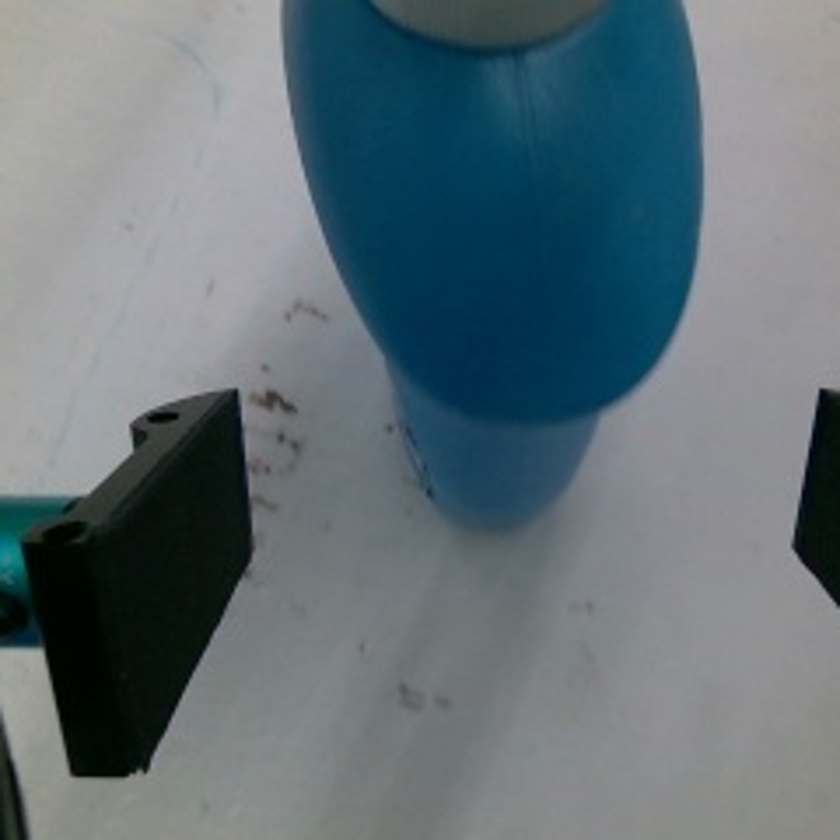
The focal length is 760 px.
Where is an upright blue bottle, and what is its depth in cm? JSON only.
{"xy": [488, 246], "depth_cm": 8.7}
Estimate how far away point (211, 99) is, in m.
0.28
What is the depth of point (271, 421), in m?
0.25
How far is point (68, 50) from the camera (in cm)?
28.4
